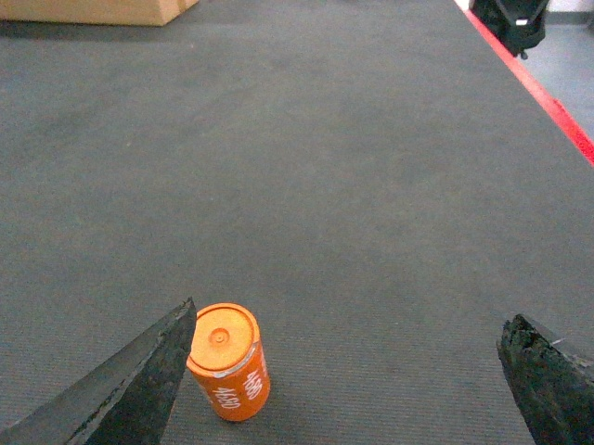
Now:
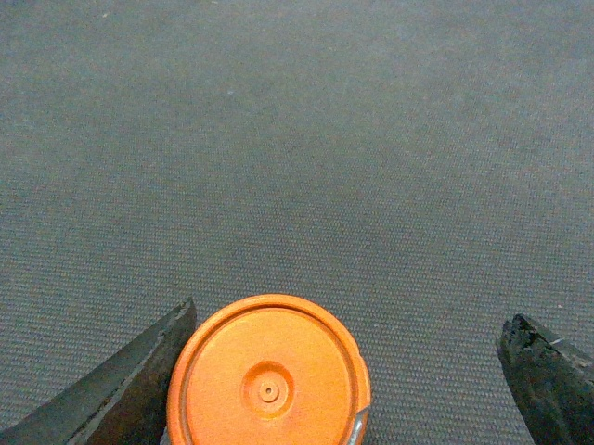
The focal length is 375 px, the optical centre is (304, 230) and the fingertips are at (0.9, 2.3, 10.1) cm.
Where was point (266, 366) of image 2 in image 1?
[219, 329]
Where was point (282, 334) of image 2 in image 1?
[225, 317]
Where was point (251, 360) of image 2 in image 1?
[212, 327]
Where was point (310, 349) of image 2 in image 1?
[236, 322]
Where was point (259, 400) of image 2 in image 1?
[215, 341]
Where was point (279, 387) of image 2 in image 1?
[224, 337]
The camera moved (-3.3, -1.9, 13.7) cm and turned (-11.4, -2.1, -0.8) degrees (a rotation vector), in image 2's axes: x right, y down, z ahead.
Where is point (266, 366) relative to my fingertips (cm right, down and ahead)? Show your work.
Same point in image 1: (219, 329)
Lens distortion: small
With the camera's turn undone = (219, 329) rotated by (11.4, 2.1, 0.8) degrees = (235, 251)
Shift in y = 251 − 366 = -115 px
Pixels from centre = 251 − 230 = 21 px
Depth = (focal length × move down − pixels from centre × move ahead) ÷ shift = (375 × (-1.9) − 21 × 13.7) ÷ (-115) = (-712.5 − 287.7) ÷ (-115) = -1000.2 ÷ (-115) = 8.7 cm
Right of the camera = (x − centre x) × depth ÷ focal length = (266 − 304) × 8.7 ÷ 375 = -0.9 cm
Down from the camera = (y − centre y) × depth ÷ focal length = (366 − 230) × 8.7 ÷ 375 = 3.2 cm
From the fingertips = (right, down, depth) − fingertips = (-0.9, 3.2, 8.7) − (0.9, 2.3, 10.1) = (-1.8, 0.9, -1.4) cm
Would closing now pinch that exact spot? yes
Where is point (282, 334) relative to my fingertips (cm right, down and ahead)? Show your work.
Same point in image 1: (225, 317)
Lens distortion: small
With the camera's turn undone = (225, 317) rotated by (11.4, 2.1, 0.8) degrees = (240, 240)
Shift in y = 240 − 334 = -94 px
Pixels from centre = 240 − 230 = 10 px
Depth = (focal length × move down − pixels from centre × move ahead) ÷ shift = (375 × (-1.9) − 10 × 13.7) ÷ (-94) = (-712.5 − 137) ÷ (-94) = -849.5 ÷ (-94) = 9.0 cm
Right of the camera = (x − centre x) × depth ÷ focal length = (282 − 304) × 9.0 ÷ 375 = -0.5 cm
Down from the camera = (y − centre y) × depth ÷ focal length = (334 − 230) × 9.0 ÷ 375 = 2.5 cm
From the fingertips = (right, down, depth) − fingertips = (-0.5, 2.5, 9.0) − (0.9, 2.3, 10.1) = (-1.4, 0.2, -1.1) cm
Would closing now pinch that exact spot? yes
